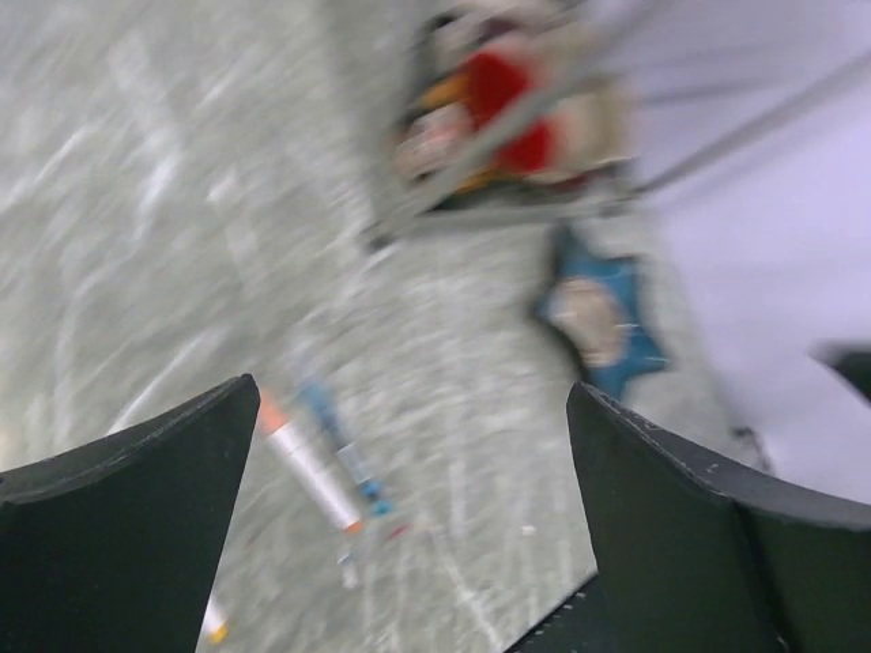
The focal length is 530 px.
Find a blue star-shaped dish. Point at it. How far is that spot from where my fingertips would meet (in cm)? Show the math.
Where the fingertips would meet: pixel (412, 393), depth ≈ 14.9 cm
Blue star-shaped dish: pixel (588, 305), depth ≈ 61.3 cm
Ahead = object depth - fingertip depth = 61.3 - 14.9 = 46.4 cm
Right of the fingertips ≈ 18.4 cm
Down from the fingertips ≈ -4.6 cm
Straight-line distance = √(ahead² + right² + down²) = √(46.4² + 18.4² + (-4.6)²) = 50.1 cm
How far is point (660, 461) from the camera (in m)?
0.090
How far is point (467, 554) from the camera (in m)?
0.439
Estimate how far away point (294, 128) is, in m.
0.451
